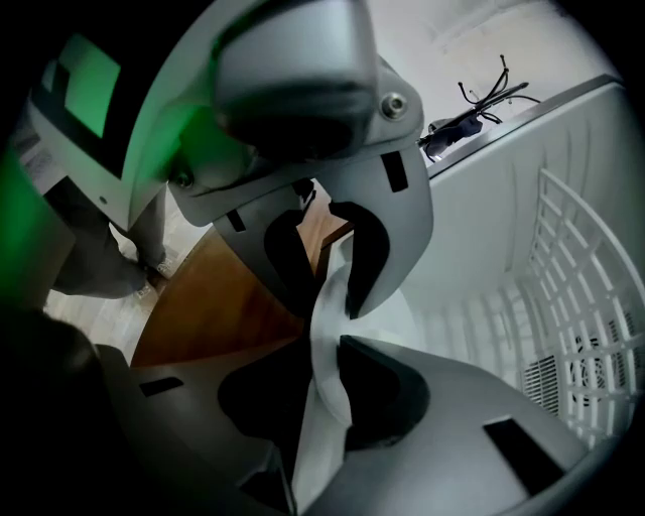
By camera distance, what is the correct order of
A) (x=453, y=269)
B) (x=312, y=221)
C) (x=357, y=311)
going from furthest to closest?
(x=312, y=221), (x=453, y=269), (x=357, y=311)

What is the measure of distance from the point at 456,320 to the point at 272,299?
0.288 m

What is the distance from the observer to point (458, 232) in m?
0.130

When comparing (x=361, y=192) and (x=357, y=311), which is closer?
(x=361, y=192)

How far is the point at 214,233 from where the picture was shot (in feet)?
0.454

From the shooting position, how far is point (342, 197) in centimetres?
6.4

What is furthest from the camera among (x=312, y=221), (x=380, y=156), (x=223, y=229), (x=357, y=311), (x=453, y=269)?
(x=312, y=221)

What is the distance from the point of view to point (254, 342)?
4.85 inches

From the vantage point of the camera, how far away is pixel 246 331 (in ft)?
0.406

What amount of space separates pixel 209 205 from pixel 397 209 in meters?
0.095

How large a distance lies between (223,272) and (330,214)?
0.221 metres

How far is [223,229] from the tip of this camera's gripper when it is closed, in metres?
0.092

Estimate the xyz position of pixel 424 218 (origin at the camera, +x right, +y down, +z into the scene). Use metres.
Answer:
(0.051, -0.021, 0.067)

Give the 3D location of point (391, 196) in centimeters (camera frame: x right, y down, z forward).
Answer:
(3.0, -2.9, 6.2)

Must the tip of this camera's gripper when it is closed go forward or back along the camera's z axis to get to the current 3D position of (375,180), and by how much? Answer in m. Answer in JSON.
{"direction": "back", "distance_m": 0.048}

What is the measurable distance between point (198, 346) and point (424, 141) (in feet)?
3.152

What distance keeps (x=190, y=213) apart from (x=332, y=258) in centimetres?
13.1

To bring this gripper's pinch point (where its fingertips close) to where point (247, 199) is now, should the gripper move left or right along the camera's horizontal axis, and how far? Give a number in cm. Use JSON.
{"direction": "left", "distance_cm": 2.9}

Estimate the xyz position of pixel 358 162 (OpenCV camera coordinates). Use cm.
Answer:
(1.3, -3.8, 5.3)

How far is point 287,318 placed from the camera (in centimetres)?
15.3

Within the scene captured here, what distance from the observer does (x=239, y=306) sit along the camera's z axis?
129mm

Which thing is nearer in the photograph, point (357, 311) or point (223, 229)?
point (223, 229)

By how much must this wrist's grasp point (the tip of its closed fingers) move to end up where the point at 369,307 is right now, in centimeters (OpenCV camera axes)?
(4.3, -1.5, 0.9)

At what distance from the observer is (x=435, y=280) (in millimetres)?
194

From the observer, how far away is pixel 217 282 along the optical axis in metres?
0.124

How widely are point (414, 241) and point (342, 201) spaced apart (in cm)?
4.7

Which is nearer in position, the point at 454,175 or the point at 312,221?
the point at 454,175
